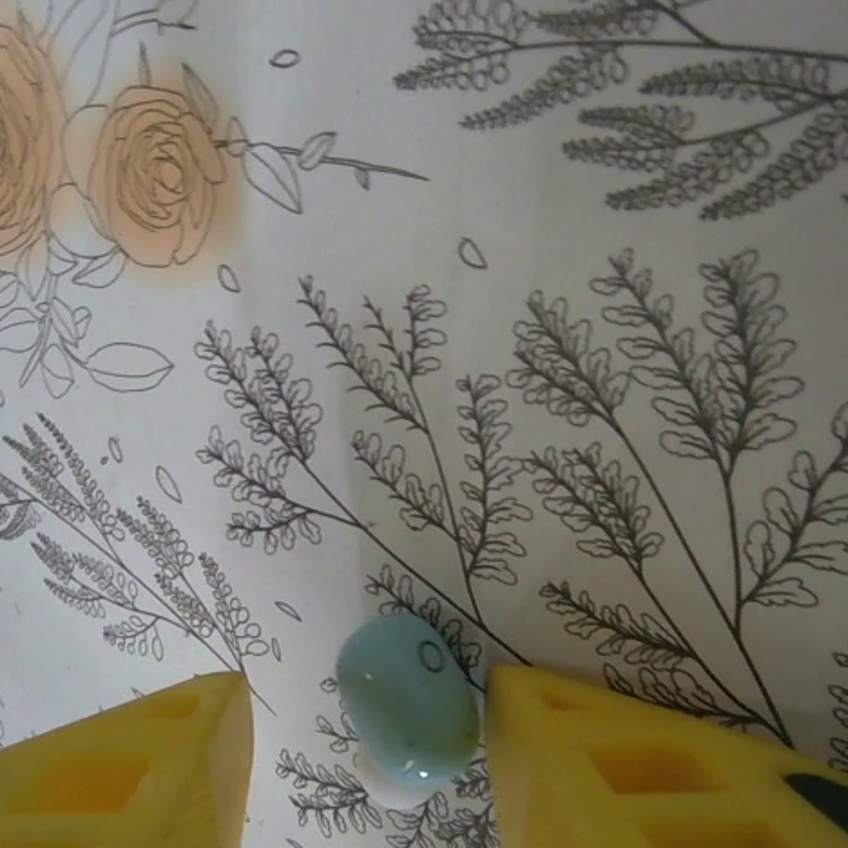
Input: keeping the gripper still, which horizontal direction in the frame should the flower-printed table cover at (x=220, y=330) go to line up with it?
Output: Right
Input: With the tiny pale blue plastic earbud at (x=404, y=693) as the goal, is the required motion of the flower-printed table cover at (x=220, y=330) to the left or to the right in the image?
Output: Right
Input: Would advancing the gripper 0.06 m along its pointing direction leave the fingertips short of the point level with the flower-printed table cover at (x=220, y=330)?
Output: No
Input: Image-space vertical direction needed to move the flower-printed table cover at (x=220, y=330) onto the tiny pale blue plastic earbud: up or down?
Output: Down
